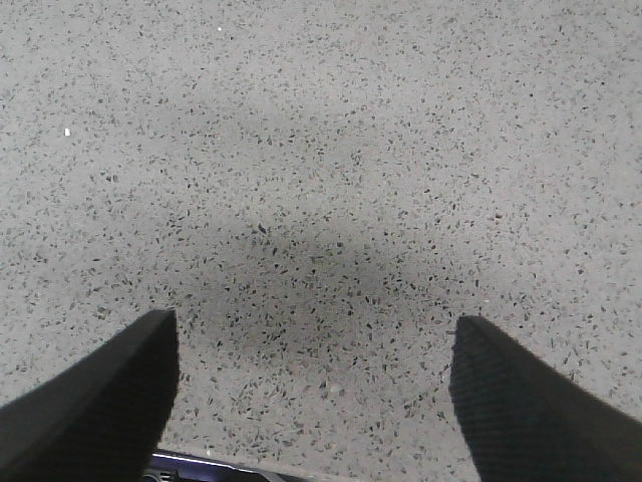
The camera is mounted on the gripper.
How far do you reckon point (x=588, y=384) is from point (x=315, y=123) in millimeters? Roughly 182 millimetres in a straight line.
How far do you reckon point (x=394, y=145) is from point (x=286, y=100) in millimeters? Roughly 65 millimetres in a straight line.
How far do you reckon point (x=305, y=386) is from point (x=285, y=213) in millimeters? Roughly 84 millimetres in a straight line.
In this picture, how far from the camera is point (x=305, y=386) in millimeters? Point (x=305, y=386) sits about 223 millimetres away.
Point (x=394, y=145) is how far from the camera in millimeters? Looks like 263 millimetres.
